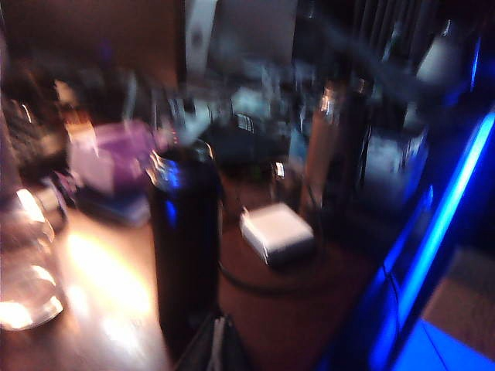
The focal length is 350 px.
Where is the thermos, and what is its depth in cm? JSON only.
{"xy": [185, 239], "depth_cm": 30.5}
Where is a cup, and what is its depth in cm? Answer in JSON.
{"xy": [25, 267], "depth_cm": 34.0}
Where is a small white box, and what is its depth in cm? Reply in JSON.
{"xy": [277, 231], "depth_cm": 48.5}
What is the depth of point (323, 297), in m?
0.42
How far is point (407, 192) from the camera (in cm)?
59.8
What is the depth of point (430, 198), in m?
0.71
